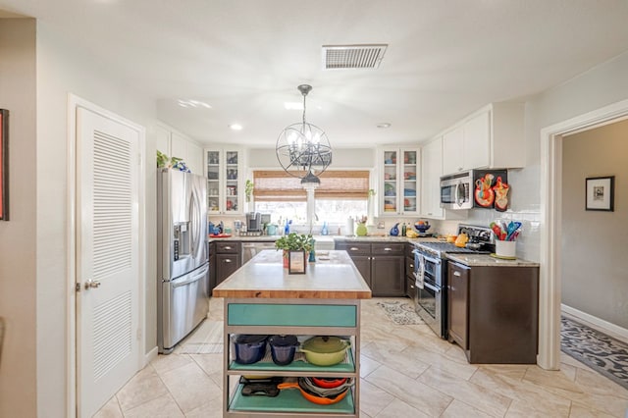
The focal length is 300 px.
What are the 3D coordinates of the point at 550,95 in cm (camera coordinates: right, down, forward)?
(209, -100, 261)

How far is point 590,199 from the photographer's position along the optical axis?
3670mm

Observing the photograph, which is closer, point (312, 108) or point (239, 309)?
point (239, 309)

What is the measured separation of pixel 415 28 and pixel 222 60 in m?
1.30

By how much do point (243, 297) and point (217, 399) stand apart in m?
0.99

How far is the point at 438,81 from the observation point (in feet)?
8.06

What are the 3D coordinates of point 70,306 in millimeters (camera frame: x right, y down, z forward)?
(-1535, 615, 1861)

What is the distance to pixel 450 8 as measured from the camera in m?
1.55

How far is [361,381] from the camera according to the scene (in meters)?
2.45

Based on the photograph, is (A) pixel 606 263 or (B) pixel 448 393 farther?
(A) pixel 606 263

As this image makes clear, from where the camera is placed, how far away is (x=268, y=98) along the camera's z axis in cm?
286

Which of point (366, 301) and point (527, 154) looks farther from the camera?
point (366, 301)

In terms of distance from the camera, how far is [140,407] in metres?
2.12

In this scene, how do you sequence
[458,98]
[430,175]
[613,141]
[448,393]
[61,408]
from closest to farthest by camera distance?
1. [61,408]
2. [448,393]
3. [458,98]
4. [613,141]
5. [430,175]

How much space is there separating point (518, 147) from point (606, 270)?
198cm

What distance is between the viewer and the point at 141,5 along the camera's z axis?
1.54 metres

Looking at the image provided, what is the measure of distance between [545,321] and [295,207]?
151 inches

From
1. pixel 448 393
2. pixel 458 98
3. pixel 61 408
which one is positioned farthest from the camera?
pixel 458 98

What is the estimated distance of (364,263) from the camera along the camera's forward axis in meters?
4.59

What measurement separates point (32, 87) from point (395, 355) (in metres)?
3.38

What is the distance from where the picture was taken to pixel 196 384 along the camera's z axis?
240cm

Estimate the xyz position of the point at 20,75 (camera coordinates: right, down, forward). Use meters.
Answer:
(-1.64, -0.75, 1.65)

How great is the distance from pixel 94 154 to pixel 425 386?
3.04 m
